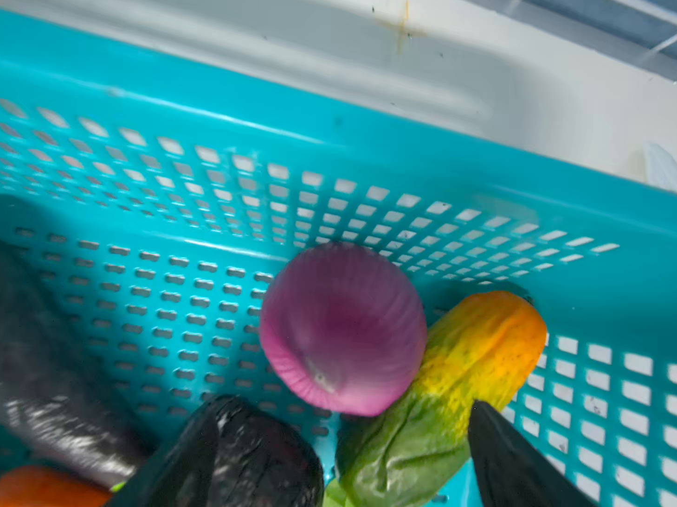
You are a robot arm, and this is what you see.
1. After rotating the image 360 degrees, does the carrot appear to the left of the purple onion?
yes
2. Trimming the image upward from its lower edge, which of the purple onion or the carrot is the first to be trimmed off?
the carrot
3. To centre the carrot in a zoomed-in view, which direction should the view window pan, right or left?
left
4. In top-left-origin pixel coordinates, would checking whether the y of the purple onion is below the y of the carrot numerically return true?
yes
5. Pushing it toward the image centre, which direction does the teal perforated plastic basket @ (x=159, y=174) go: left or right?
right
